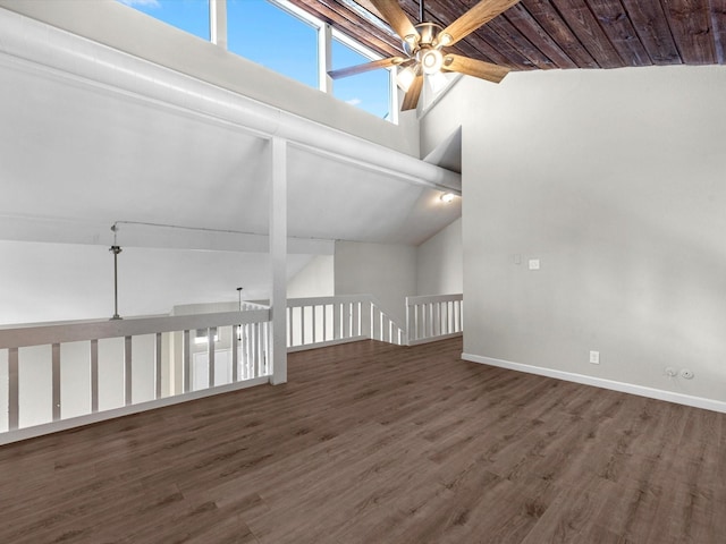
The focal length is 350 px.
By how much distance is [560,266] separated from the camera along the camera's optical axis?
371cm

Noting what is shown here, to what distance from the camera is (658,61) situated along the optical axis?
2648 mm

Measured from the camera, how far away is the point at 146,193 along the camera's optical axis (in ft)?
12.6

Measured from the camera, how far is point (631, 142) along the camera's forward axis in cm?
330

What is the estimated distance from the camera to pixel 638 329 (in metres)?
3.25

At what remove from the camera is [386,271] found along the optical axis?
7.30 meters

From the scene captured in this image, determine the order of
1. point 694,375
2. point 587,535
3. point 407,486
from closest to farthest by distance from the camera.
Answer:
point 587,535 < point 407,486 < point 694,375

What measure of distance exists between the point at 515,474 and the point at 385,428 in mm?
893

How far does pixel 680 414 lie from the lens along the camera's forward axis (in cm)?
283

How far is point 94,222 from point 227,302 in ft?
9.79

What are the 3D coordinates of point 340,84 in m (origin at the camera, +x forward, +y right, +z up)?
(4.80, -0.30, 2.55)

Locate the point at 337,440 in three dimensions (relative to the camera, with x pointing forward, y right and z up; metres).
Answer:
(2.38, -0.17, -1.14)

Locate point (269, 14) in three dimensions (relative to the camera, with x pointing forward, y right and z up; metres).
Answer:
(4.22, -1.12, 3.08)

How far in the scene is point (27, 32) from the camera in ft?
7.84

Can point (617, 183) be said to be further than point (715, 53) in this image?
Yes

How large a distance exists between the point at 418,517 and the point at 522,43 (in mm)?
3144

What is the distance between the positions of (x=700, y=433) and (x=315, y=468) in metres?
2.71

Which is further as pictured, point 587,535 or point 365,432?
point 365,432

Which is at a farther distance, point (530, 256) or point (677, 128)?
point (530, 256)

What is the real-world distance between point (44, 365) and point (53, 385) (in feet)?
14.6

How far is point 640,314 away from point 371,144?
344cm

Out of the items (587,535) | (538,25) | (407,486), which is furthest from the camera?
(538,25)

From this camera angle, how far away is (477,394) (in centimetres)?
324
